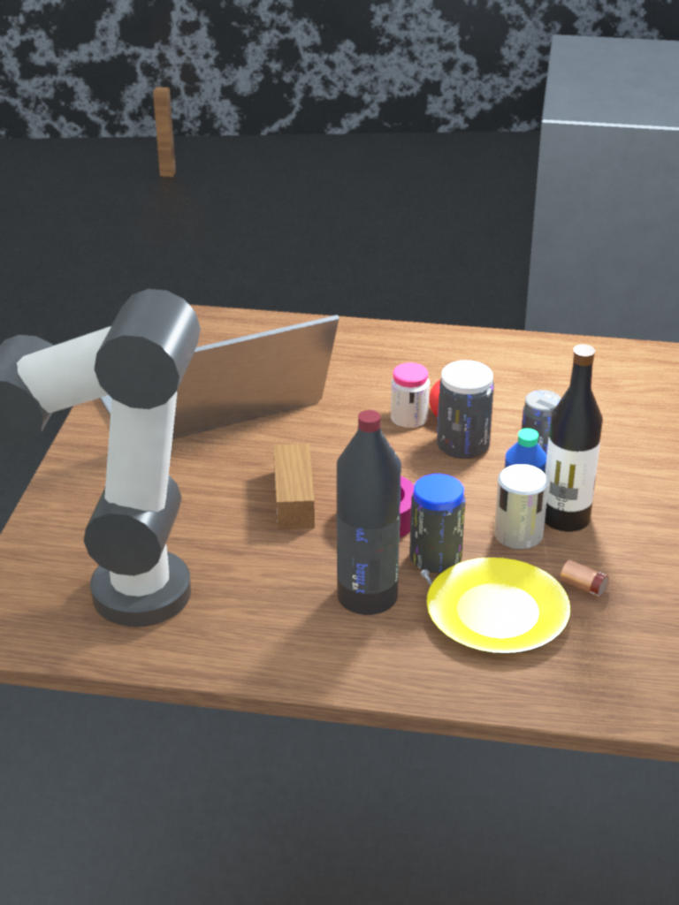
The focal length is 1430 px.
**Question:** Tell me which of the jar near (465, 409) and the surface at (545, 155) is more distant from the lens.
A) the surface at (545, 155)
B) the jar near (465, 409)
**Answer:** A)

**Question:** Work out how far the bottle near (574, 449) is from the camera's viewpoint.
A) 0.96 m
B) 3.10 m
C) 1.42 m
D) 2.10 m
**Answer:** D)

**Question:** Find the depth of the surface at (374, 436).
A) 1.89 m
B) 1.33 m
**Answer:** A)

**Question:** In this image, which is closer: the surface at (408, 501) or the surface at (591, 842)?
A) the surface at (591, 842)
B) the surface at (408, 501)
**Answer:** B)

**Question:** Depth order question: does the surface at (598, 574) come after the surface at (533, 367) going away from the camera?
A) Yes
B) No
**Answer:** B)

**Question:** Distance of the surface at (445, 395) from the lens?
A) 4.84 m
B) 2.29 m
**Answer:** B)

